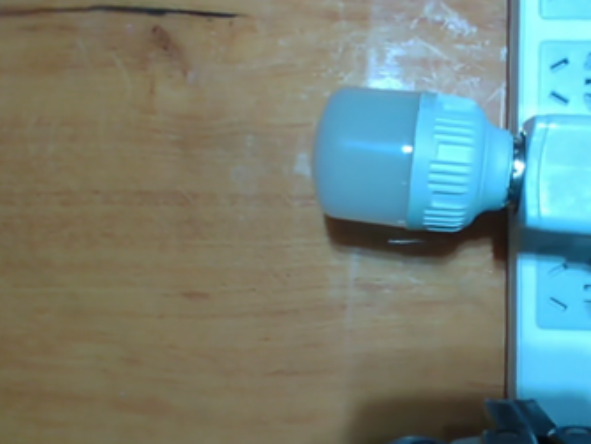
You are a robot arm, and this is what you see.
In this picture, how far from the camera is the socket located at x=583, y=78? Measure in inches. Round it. 13 inches
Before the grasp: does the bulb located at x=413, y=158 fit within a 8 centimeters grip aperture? Yep
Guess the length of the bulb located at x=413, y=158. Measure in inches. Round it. 3 inches
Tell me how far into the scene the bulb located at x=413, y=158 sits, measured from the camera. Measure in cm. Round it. 27 centimeters
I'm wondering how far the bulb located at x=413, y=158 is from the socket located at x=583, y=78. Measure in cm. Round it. 10 centimeters
